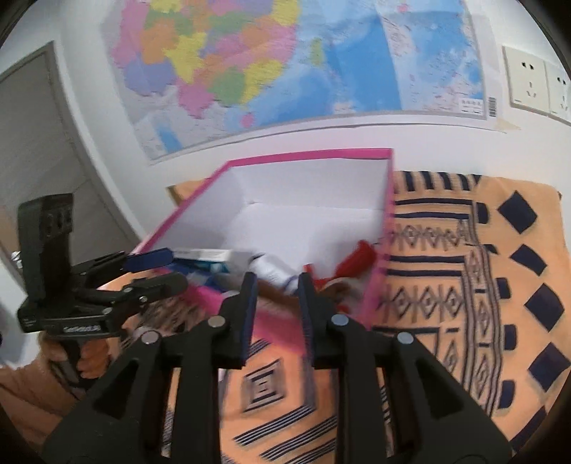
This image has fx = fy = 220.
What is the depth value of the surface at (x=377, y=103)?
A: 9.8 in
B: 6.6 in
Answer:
A
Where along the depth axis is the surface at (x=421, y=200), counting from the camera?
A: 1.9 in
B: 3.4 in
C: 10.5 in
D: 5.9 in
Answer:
C
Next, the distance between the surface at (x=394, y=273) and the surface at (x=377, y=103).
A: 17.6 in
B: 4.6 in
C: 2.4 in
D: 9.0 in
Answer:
D
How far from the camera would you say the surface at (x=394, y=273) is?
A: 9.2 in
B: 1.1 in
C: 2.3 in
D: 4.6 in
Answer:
A
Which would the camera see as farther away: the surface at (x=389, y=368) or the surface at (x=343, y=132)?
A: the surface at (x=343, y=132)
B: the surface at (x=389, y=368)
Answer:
A
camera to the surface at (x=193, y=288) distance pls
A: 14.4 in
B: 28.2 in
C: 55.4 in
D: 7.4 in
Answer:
D
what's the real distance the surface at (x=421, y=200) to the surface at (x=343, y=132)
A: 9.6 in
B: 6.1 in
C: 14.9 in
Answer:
B
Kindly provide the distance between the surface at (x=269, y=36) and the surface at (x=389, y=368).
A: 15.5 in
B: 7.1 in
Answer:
A
